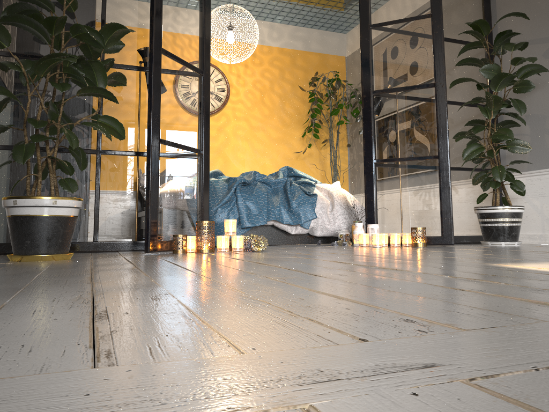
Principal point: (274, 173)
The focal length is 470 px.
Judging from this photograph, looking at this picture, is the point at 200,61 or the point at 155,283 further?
the point at 200,61

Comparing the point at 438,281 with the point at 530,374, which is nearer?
the point at 530,374

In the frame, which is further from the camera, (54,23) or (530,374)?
(54,23)

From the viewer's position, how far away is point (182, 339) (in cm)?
60

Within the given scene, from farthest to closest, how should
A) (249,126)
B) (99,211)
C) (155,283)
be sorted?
(249,126)
(99,211)
(155,283)

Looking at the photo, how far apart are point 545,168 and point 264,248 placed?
8.12 ft

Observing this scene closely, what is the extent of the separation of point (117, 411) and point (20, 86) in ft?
9.91

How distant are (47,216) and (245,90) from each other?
14.3ft

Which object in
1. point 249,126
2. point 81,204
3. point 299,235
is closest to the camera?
point 81,204

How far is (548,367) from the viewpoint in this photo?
0.47 meters

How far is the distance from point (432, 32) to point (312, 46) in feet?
10.7

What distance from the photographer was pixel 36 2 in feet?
8.21

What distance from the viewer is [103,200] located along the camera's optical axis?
302 centimetres

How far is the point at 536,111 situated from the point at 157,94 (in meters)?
3.07

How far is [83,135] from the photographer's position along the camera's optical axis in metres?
3.02

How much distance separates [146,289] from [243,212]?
8.58ft

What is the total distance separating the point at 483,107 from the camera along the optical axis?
356 centimetres

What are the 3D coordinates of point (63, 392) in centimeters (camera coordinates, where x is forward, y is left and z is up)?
(41, 18, -19)

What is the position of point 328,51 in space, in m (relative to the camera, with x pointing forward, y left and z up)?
(6.84, -0.78, 1.75)

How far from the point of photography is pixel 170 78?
293 cm

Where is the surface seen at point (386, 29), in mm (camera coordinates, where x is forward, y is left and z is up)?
(3801, -900, 1156)

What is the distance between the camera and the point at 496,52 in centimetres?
371

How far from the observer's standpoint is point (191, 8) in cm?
319
